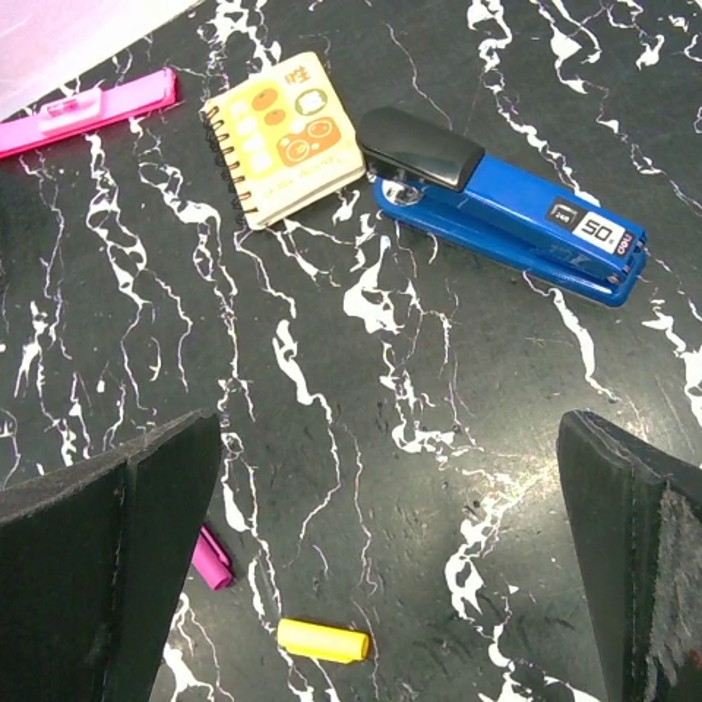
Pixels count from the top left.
Query: Setting something down next to the blue stapler but not between the purple cap at (208, 559) and the blue stapler, which side of the blue stapler should it go, right or left?
Result: right
Query: Once the image is turned upside down by a half-turn rotation, is the blue stapler on the right or left of the purple cap at (208, 559)?
Result: left
